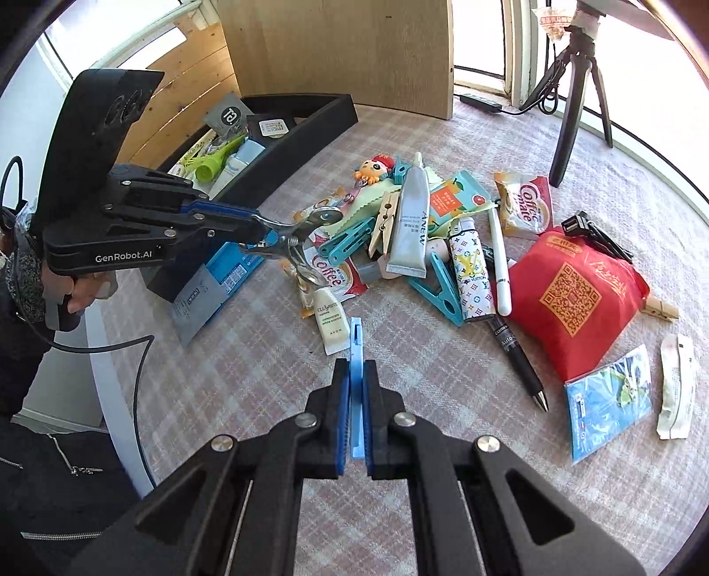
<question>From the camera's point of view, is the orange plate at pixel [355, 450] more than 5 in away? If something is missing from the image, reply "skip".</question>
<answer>skip</answer>
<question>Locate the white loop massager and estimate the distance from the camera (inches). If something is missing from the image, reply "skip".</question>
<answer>skip</answer>
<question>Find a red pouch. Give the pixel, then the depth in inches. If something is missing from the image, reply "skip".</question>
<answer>[576, 292], 5.2 in</answer>
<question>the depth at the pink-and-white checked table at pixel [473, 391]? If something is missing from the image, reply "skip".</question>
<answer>6.6 in.</answer>
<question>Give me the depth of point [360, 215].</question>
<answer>Its depth is about 8.9 in.</answer>
